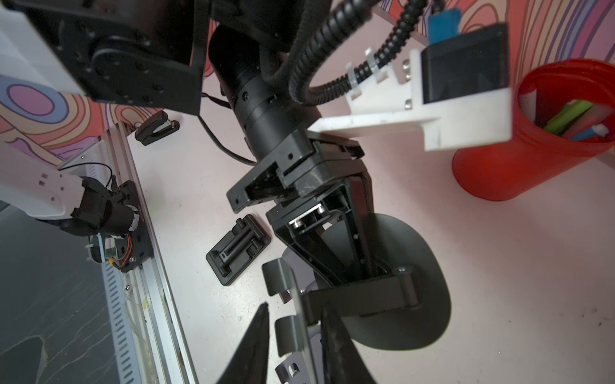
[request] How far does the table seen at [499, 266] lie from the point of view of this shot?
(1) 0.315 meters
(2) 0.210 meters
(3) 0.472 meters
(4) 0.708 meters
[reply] (1)
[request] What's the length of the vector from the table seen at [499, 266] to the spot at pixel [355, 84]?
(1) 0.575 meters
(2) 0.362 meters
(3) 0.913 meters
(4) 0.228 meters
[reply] (2)
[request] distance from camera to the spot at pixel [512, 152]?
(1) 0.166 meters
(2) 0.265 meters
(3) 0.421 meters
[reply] (2)
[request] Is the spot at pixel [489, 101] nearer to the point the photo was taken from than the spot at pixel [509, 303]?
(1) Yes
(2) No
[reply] (1)
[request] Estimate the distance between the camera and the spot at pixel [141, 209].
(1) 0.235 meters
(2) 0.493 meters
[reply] (2)
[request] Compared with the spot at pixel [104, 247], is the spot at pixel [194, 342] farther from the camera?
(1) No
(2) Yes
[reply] (1)
